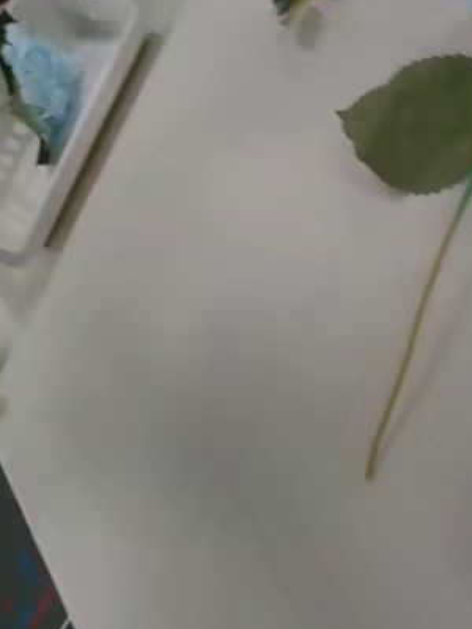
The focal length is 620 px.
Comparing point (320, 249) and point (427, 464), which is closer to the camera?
point (427, 464)

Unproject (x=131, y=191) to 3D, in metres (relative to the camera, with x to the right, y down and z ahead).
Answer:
(-0.114, -0.134, 0.677)

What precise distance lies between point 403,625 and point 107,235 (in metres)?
0.50

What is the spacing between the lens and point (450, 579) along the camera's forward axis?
300 millimetres

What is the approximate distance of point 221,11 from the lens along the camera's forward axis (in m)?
0.66

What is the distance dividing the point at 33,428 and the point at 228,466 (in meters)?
0.32

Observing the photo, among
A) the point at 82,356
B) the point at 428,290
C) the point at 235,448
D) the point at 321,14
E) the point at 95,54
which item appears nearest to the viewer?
the point at 428,290

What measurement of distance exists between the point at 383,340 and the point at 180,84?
1.402 feet

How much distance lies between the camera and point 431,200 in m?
0.39

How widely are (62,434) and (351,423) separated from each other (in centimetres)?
35.3

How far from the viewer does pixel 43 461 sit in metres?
0.63

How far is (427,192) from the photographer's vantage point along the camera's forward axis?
39.0 cm

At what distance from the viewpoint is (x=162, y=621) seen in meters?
0.43

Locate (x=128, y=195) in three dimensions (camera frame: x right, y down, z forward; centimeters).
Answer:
(-11.8, -12.9, 68.0)

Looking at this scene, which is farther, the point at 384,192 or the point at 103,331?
the point at 103,331

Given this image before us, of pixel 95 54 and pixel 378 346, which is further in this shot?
pixel 95 54

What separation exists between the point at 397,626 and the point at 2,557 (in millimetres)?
2137

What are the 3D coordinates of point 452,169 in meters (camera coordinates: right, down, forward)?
(0.129, -0.086, 0.380)

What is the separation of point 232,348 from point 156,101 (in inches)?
14.34

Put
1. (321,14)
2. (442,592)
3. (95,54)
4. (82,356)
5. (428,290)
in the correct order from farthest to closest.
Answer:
1. (95,54)
2. (82,356)
3. (321,14)
4. (428,290)
5. (442,592)

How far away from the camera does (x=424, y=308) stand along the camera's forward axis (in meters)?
0.36

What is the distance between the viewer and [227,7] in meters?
0.66

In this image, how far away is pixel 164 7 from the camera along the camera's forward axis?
0.77 meters
